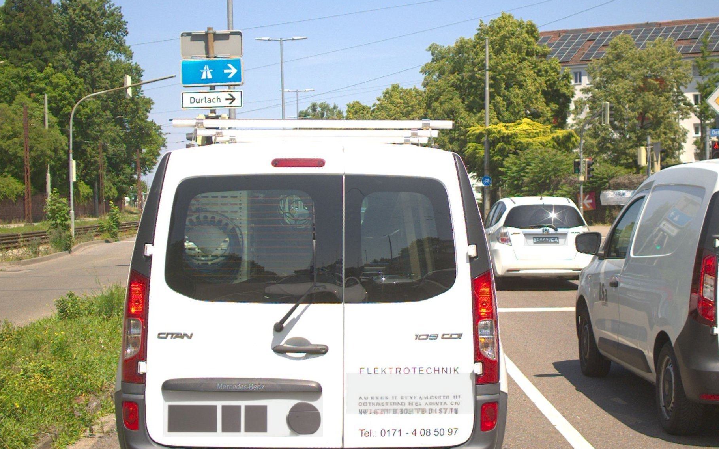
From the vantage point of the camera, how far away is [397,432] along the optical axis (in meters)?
5.60

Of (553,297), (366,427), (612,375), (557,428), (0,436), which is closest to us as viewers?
(366,427)

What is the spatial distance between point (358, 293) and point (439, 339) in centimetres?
38

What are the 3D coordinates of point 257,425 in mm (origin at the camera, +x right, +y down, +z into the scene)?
(-422, 826, 5601)

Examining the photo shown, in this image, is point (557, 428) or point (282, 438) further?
point (557, 428)

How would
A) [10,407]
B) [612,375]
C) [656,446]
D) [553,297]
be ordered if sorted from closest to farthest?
[10,407] < [656,446] < [612,375] < [553,297]

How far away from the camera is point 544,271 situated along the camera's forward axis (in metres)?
21.0

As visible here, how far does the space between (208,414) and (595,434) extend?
3973 millimetres

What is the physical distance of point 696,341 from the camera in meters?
8.21

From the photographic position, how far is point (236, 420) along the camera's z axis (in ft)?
18.4

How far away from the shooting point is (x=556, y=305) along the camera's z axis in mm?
18523

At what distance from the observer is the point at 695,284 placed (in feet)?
27.3

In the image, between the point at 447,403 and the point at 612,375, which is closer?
the point at 447,403

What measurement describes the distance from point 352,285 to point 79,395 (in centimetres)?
415

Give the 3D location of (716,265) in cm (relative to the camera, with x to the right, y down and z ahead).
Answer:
(213, 25, 809)

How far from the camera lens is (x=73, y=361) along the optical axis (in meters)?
10.9

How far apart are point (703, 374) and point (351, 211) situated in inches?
132

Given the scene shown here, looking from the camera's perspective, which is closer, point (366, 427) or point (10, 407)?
point (366, 427)

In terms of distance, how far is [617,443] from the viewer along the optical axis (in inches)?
336

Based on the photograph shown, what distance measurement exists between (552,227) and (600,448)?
1289cm

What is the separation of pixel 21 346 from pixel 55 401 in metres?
3.48

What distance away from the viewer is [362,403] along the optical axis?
222 inches

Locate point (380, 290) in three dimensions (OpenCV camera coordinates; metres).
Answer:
(0.09, 0.28, 5.80)
